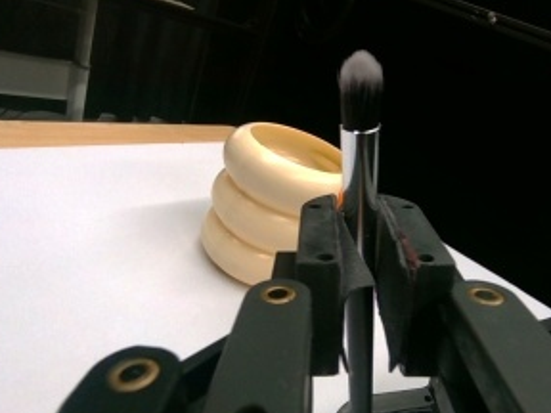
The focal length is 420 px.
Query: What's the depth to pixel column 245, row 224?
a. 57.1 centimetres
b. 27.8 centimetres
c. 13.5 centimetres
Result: b
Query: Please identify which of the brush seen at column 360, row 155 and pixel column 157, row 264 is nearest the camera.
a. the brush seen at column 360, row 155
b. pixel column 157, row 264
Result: a
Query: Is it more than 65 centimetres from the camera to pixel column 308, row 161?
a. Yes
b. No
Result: b
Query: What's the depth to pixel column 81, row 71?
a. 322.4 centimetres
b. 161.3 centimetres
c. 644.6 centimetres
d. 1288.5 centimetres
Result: b
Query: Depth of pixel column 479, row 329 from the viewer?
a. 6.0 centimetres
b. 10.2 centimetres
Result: a
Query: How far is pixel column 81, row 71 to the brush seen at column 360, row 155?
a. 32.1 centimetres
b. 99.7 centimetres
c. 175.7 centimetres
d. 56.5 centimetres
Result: c
